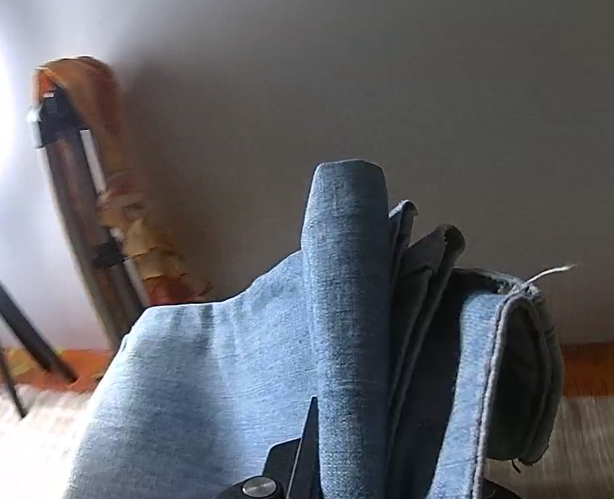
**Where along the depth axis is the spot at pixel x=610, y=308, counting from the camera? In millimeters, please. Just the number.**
293

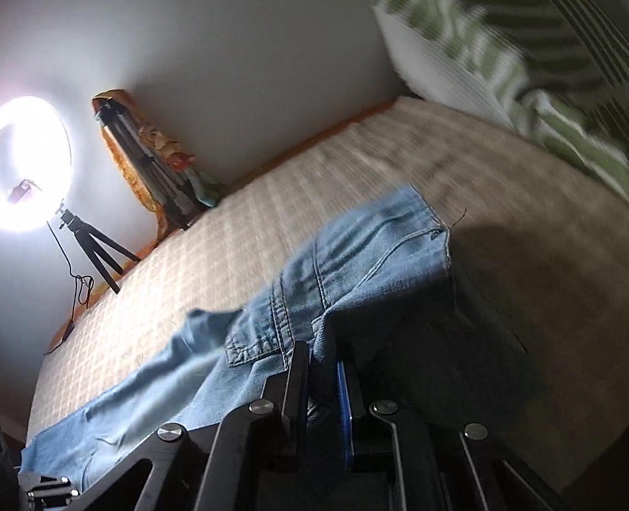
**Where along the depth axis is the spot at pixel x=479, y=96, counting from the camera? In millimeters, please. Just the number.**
374

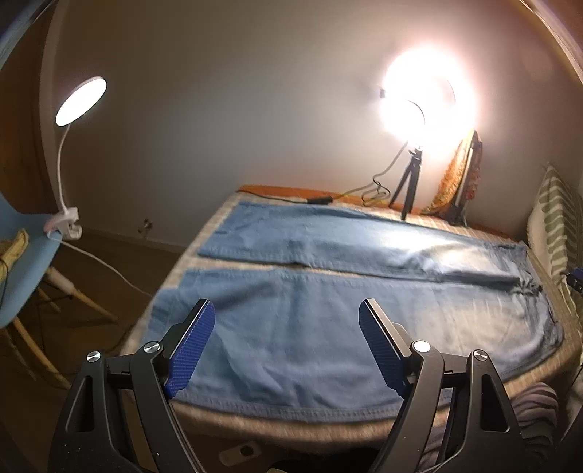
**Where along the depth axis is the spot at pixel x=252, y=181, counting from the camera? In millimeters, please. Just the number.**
673

